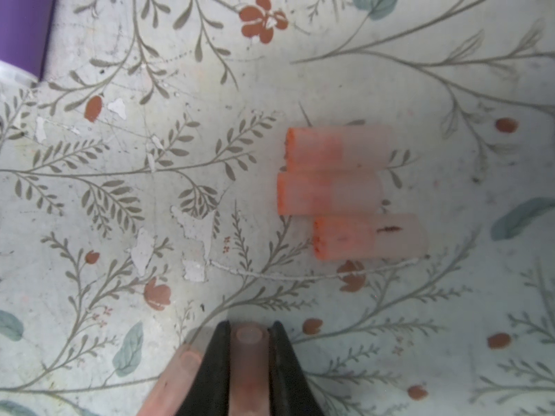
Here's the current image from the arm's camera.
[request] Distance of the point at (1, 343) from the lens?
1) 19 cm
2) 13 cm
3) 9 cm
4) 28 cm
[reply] 3)
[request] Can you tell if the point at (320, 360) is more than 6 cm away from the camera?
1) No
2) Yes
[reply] 2)
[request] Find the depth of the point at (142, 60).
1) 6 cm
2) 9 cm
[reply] 2)
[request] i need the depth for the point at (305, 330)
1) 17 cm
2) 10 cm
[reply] 2)
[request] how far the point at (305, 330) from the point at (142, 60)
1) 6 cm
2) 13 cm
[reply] 2)
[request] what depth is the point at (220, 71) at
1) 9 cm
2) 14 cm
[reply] 1)
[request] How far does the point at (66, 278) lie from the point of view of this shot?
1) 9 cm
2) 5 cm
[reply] 1)
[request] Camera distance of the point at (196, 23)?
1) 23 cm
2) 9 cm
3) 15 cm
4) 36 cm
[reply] 2)
